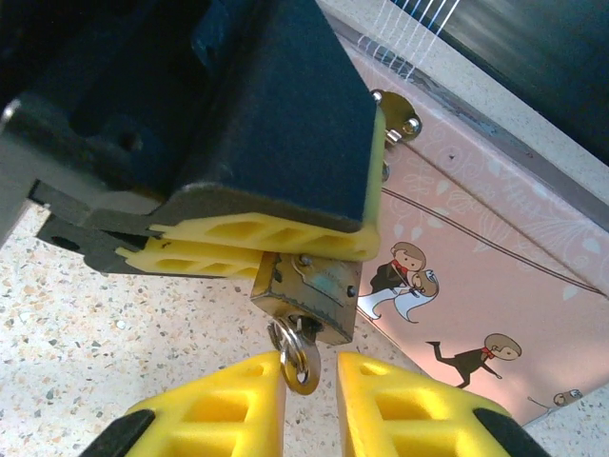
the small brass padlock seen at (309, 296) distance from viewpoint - 8.9 cm
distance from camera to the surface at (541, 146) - 45.8 cm
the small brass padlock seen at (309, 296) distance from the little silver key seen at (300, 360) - 1.5 cm
